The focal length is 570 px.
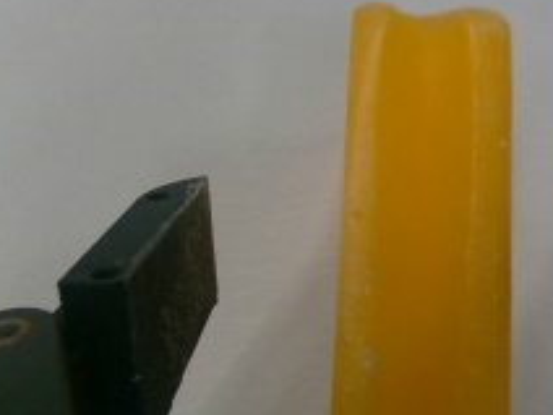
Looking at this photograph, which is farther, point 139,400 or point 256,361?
point 256,361

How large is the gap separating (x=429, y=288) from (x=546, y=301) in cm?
7.8

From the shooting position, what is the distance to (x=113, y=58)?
0.18 m

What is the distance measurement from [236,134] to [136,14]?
0.05 meters

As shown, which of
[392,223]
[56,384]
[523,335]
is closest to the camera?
[56,384]

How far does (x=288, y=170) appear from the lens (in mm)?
169

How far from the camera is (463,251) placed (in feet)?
0.31

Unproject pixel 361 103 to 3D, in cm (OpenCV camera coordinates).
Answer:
(1.6, -1.9, 10.6)

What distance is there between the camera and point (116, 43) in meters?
0.18

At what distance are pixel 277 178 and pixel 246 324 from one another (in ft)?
0.14

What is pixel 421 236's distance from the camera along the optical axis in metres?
0.10

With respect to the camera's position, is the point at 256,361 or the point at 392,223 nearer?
the point at 392,223

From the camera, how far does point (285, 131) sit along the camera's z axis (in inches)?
6.75

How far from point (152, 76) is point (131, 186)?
0.03 meters

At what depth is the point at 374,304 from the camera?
0.311 ft

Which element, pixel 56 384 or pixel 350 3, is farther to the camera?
pixel 350 3

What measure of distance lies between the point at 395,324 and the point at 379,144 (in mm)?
33

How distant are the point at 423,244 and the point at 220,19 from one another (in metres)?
0.11

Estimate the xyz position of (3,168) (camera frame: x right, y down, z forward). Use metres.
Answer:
(-0.079, -0.011, 0.178)

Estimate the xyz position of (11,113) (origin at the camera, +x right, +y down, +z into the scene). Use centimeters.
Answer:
(-7.8, -2.8, 18.2)

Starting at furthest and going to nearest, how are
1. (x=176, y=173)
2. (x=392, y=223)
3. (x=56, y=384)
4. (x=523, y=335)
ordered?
(x=176, y=173)
(x=523, y=335)
(x=392, y=223)
(x=56, y=384)

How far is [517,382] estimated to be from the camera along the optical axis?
148 millimetres

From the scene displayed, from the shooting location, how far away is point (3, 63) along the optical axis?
186mm
